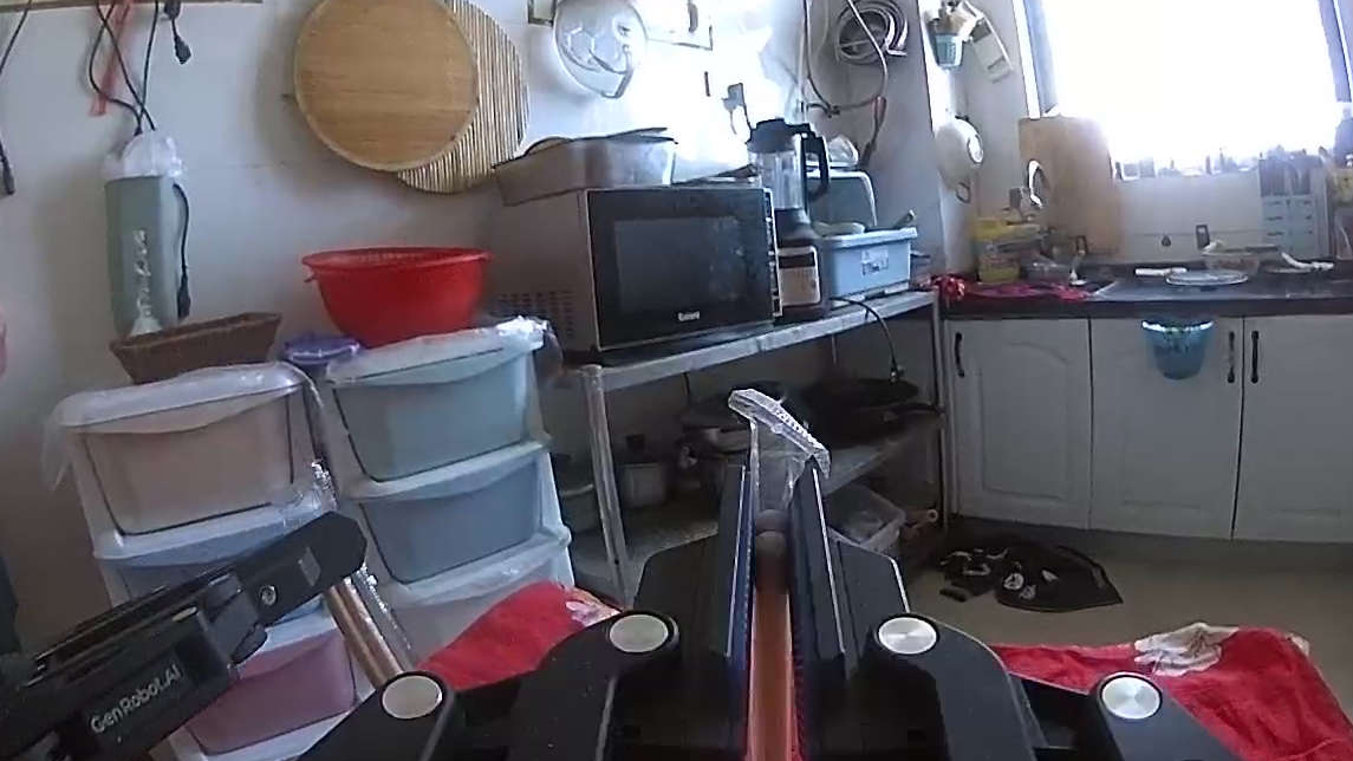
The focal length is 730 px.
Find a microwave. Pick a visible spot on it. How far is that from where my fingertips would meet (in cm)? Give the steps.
Where the fingertips would meet: pixel (774, 513), depth ≈ 12.9 cm
Microwave: pixel (620, 268), depth ≈ 115.4 cm
Ahead = object depth - fingertip depth = 115.4 - 12.9 = 102.5 cm
Right of the fingertips ≈ -23.9 cm
Down from the fingertips ≈ -10.9 cm
Straight-line distance = √(ahead² + right² + down²) = √(102.5² + (-23.9)² + (-10.9)²) = 105.8 cm
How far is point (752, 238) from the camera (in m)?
1.356
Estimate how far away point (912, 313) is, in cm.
202.7
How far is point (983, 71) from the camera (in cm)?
237.0
